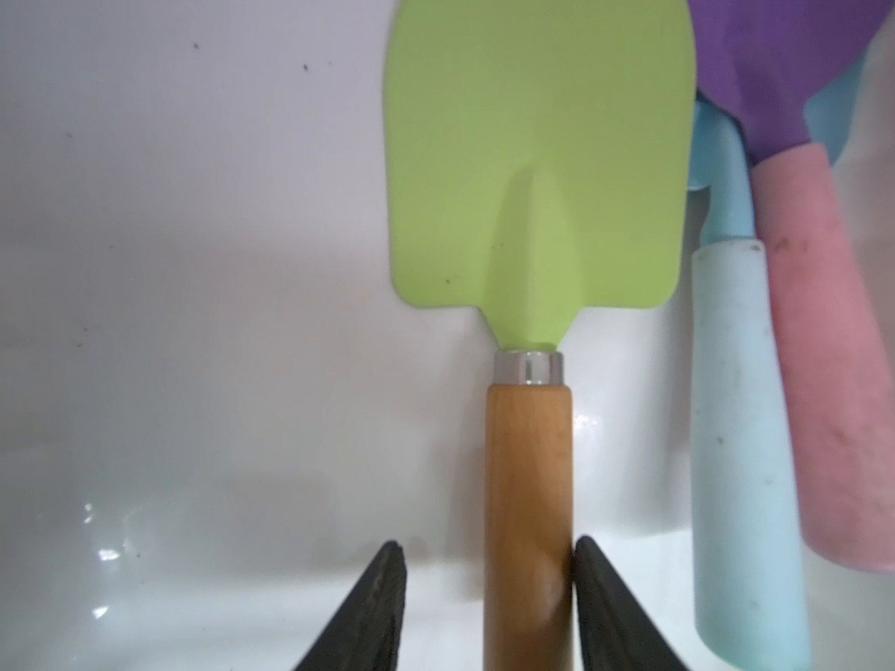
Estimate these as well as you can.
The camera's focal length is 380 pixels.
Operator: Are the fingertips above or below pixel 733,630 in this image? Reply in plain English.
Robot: The fingertips appear above pixel 733,630 in the image.
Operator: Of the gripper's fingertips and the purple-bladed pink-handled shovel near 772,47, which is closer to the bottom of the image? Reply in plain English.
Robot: The gripper's fingertips are closer to the bottom edge than the purple-bladed pink-handled shovel near 772,47.
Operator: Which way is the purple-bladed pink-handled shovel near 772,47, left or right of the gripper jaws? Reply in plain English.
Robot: The purple-bladed pink-handled shovel near 772,47 is positioned to the gripper's right.
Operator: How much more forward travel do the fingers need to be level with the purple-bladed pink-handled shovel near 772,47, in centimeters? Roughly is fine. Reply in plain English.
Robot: Only counting the approach direction, the purple-bladed pink-handled shovel near 772,47 is forward of the fingertip plane by 6cm.
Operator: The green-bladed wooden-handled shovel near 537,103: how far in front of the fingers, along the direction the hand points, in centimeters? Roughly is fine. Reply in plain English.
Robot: The forward distance from the fingertips along the gripper's pointing direction to the green-bladed wooden-handled shovel near 537,103 is 5cm.
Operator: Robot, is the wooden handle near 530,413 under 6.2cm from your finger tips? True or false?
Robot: true
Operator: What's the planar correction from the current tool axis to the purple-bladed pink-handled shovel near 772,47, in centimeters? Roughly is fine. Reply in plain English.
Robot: To center the purple-bladed pink-handled shovel near 772,47 on the tool axis, the gripper moves 7cm right and 11cm up.
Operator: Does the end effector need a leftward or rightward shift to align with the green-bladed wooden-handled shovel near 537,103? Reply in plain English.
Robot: The side of the gripper that the green-bladed wooden-handled shovel near 537,103 is on is the right.
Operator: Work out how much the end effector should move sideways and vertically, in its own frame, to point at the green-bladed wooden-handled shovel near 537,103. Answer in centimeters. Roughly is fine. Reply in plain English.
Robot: Aligning the claw with the green-bladed wooden-handled shovel near 537,103 in the tool frame takes 1cm right and 10cm up.
